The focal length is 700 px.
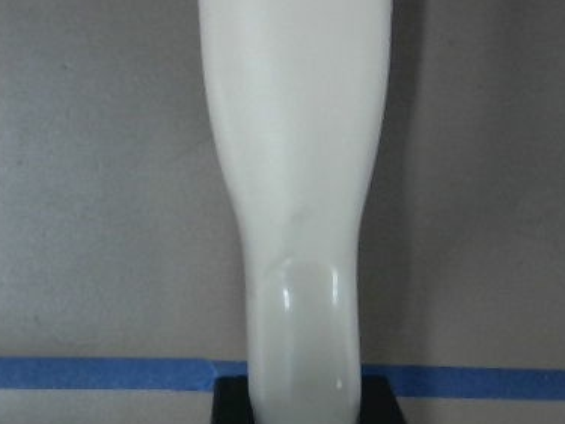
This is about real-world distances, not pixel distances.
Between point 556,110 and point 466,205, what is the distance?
3.6 centimetres

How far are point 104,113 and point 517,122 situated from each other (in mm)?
114

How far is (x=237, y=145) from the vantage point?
0.473 feet

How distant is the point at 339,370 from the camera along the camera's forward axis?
14.7 cm

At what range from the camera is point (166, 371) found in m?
0.207

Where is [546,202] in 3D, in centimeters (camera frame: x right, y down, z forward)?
(7.5, -0.3, 20.5)

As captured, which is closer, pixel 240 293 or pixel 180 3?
pixel 180 3

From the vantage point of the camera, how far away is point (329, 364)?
5.77 inches

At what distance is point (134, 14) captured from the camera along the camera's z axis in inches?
7.08

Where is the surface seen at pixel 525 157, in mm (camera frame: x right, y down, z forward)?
(68, -15, 200)

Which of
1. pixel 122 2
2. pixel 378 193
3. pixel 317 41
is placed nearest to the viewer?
pixel 317 41

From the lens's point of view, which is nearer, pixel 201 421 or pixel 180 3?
pixel 180 3

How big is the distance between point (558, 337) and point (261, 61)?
13.4 centimetres

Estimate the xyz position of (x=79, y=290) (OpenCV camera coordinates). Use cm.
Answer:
(-5.8, 2.2, 19.7)

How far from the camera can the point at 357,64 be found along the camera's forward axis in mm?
141

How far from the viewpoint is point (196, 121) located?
0.189 metres

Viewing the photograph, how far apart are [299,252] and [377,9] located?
0.052 metres

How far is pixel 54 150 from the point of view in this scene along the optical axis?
18.7 cm

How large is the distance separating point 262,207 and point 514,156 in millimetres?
90

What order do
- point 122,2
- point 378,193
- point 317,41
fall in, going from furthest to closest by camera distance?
point 378,193
point 122,2
point 317,41

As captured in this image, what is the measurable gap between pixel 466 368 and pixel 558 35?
0.100 m

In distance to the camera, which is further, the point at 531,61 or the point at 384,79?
the point at 531,61

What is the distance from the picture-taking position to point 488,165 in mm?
200
